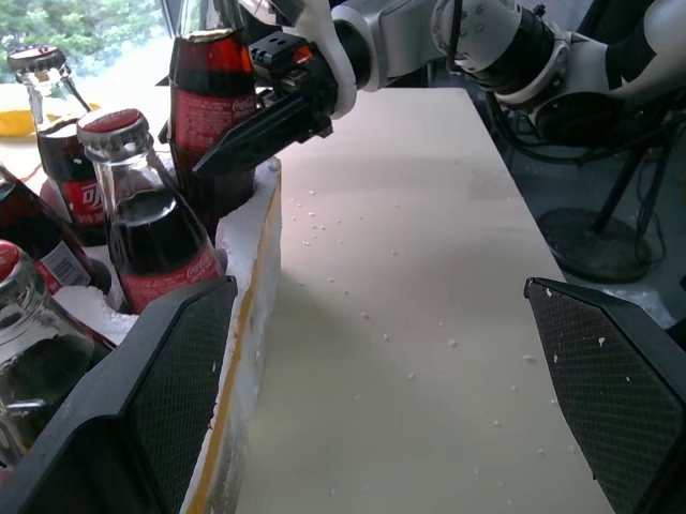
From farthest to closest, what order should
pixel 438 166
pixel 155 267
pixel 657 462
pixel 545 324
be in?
pixel 438 166 > pixel 155 267 > pixel 545 324 > pixel 657 462

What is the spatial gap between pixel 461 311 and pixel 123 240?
23.6 cm

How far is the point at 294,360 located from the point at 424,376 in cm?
8.8

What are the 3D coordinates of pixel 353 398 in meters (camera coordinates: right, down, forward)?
(0.006, 0.088, 0.266)

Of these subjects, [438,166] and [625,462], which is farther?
[438,166]

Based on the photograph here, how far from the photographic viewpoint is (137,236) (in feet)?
0.606

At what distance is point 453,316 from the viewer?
0.317 metres

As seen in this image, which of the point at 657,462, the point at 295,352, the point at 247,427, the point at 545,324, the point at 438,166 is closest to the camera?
the point at 657,462

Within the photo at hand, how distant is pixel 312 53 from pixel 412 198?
0.681 ft

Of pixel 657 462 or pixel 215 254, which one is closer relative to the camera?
pixel 657 462

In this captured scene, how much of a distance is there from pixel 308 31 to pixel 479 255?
0.227 m

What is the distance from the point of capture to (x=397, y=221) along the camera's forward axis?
1.316 ft

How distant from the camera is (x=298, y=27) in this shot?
25.0 cm

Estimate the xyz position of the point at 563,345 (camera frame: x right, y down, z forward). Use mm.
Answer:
(46, 18, 87)

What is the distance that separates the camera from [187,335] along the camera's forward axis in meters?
0.075

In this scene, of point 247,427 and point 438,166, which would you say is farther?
point 438,166

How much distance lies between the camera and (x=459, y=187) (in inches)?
17.55

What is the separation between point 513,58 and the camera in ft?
1.011

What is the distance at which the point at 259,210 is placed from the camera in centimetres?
25.1

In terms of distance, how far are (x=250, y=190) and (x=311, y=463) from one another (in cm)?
16.4

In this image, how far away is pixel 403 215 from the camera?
408 mm

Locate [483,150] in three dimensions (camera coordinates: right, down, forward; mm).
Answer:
(170, -132, 508)

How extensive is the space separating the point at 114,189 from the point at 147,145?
2.3 centimetres
